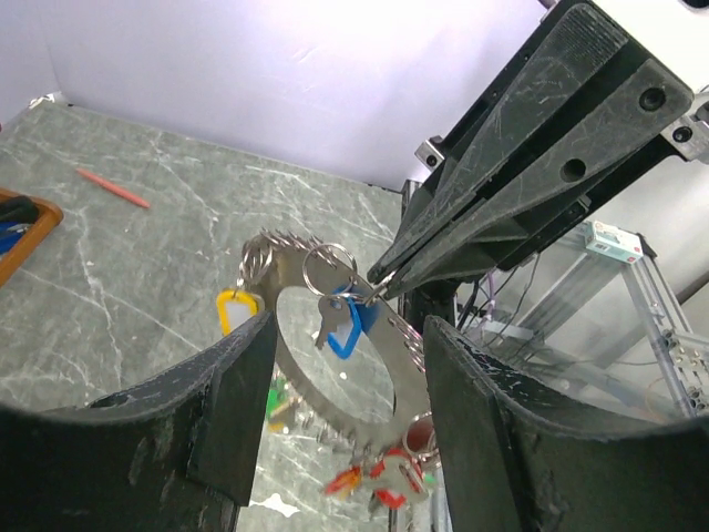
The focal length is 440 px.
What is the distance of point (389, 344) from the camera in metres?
0.184

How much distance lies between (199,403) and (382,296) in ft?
0.300

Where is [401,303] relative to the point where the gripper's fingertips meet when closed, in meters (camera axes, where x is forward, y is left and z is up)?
(0.554, -0.077, -0.037)

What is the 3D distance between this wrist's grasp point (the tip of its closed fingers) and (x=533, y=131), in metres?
0.094

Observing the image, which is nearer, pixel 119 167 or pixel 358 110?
pixel 119 167

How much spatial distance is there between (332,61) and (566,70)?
67.8 centimetres

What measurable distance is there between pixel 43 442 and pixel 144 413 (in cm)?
2.3

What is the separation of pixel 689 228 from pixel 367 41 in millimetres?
979

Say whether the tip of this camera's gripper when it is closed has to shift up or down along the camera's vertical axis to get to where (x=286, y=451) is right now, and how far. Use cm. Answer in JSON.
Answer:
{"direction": "down", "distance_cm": 19.6}

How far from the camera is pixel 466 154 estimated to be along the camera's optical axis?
0.524ft

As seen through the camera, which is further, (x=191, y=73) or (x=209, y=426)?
(x=191, y=73)

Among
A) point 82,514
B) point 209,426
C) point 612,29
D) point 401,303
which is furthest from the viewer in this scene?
point 401,303

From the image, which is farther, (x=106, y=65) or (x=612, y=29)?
(x=106, y=65)

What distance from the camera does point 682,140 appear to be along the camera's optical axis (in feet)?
0.527

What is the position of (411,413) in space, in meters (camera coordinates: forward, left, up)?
(0.192, -0.026, -0.064)

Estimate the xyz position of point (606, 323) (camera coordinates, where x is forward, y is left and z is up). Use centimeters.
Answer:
(123.0, -72.3, -15.5)

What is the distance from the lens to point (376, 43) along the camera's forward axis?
28.55 inches

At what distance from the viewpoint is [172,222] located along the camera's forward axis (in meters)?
0.690

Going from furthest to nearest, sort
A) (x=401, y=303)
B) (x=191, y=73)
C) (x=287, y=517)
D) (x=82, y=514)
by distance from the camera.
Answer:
(x=191, y=73)
(x=401, y=303)
(x=287, y=517)
(x=82, y=514)

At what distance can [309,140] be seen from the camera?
0.871 m

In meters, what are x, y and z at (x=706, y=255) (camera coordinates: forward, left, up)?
(1.179, -0.970, 0.037)

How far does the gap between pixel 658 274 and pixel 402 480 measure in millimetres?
984

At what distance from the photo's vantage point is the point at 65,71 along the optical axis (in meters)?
0.814

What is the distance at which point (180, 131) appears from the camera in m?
0.882

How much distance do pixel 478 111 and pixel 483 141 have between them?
0.051 meters

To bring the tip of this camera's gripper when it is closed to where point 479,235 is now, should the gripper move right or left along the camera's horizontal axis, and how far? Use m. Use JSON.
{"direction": "right", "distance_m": 0.048}

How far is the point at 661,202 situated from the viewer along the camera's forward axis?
3.497 feet
